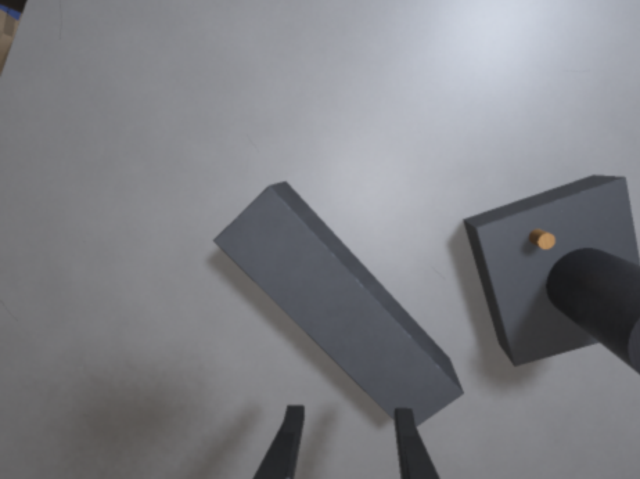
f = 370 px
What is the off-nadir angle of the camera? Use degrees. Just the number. 14
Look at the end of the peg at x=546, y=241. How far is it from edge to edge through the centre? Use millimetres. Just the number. 8
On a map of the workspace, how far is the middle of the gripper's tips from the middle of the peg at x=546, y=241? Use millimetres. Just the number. 110
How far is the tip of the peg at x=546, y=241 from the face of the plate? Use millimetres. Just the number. 11
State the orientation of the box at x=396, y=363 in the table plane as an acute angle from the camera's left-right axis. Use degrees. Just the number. 47
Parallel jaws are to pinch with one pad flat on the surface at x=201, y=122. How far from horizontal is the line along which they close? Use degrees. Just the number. 90
